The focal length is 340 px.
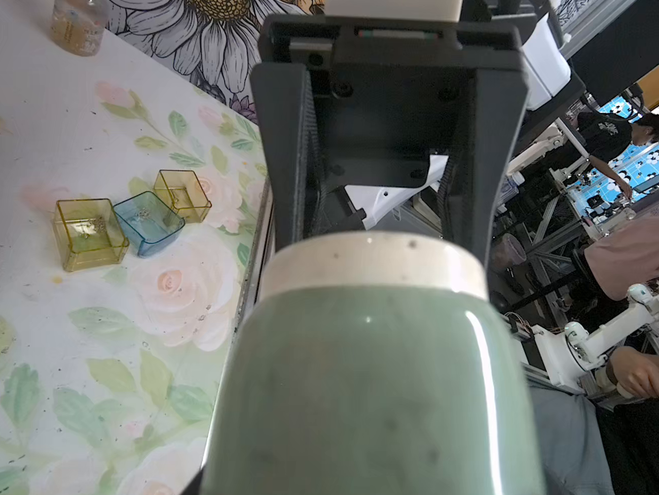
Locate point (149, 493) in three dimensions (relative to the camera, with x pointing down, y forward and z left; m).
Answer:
(0.194, 0.319, 0.148)

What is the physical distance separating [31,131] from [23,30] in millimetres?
161

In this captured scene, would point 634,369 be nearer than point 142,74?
No

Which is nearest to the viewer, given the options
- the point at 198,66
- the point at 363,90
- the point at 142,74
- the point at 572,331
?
the point at 363,90

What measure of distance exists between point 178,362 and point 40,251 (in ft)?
0.527

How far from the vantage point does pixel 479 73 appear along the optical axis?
0.112m

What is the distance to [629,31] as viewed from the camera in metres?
0.581

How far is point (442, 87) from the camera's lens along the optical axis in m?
0.122

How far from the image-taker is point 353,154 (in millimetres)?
161

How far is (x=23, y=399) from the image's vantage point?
30.9cm

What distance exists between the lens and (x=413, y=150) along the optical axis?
0.152 m

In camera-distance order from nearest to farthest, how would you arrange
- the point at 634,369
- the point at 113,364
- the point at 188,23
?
the point at 113,364 → the point at 188,23 → the point at 634,369

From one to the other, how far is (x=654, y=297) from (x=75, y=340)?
3.497 feet

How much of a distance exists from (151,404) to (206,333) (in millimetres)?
82

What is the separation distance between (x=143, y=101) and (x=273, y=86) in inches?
19.79

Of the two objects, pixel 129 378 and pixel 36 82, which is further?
pixel 36 82

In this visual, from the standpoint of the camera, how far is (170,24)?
60.3cm

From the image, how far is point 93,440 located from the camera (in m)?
0.318

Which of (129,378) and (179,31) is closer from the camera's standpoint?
(129,378)

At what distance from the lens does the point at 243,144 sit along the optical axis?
616 mm

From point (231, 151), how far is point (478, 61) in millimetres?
529

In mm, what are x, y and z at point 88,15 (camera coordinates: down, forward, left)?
(-278, 474, 303)

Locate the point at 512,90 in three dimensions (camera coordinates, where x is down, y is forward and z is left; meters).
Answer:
(-0.051, 0.109, -0.063)
